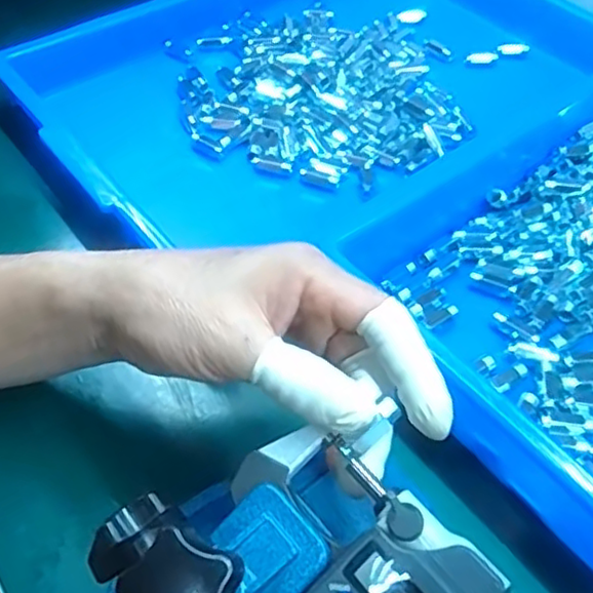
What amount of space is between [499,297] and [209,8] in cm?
34.2

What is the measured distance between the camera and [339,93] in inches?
19.96

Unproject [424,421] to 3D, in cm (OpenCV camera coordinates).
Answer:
(4.7, 4.6, 26.0)

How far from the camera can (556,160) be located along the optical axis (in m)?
0.463

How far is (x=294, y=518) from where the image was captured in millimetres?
247

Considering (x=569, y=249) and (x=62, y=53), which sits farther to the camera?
(x=62, y=53)

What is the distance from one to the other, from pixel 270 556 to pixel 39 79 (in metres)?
0.414

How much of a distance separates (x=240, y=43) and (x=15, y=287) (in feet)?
1.146

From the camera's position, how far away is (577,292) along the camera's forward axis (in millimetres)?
407

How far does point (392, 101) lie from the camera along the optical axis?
20.09 inches

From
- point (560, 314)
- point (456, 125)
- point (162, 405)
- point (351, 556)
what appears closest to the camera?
point (351, 556)

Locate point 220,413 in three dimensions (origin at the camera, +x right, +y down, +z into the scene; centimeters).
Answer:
(-4.1, 6.2, 36.4)

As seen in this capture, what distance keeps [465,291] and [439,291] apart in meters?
0.016

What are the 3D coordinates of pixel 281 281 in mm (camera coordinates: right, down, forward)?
(-6, -6, 274)

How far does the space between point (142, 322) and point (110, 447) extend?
0.113 m

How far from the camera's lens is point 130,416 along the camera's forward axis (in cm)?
36.2

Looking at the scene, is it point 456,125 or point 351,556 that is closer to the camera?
point 351,556

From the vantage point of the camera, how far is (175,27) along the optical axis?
1.790 ft

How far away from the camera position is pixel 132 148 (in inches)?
18.62

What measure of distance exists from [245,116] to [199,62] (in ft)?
0.284

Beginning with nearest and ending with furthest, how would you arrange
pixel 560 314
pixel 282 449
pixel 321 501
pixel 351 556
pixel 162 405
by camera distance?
pixel 351 556, pixel 282 449, pixel 321 501, pixel 162 405, pixel 560 314

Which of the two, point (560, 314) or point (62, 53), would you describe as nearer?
point (560, 314)

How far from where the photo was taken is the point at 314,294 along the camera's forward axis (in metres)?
0.275
